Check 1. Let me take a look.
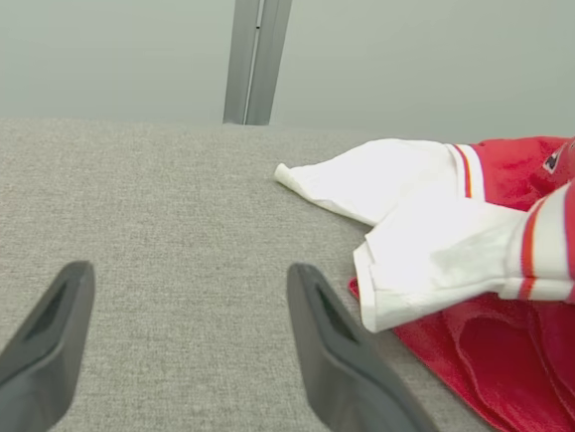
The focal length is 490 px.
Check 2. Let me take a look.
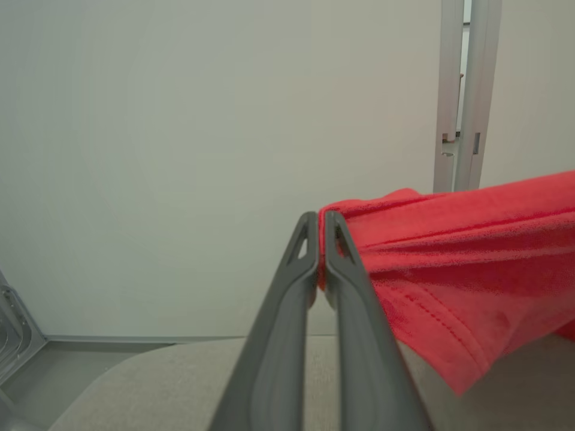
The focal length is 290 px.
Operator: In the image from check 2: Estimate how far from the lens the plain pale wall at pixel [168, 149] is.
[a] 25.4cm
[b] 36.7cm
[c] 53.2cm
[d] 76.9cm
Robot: c
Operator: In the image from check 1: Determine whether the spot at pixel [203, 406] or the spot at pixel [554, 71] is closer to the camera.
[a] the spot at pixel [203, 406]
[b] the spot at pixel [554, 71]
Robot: a
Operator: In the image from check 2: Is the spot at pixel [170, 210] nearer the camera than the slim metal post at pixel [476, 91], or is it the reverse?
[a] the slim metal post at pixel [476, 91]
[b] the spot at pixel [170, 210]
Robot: a
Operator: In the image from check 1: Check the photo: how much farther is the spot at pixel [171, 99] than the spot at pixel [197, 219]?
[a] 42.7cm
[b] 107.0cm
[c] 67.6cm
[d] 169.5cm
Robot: a
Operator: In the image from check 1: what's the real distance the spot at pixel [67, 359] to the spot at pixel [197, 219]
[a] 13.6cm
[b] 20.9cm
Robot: b
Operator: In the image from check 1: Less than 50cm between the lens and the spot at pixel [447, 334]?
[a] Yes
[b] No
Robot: a
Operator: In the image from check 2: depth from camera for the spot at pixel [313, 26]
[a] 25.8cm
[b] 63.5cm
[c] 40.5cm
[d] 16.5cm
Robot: c
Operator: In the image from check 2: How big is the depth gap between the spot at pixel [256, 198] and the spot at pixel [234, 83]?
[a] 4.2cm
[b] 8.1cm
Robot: b
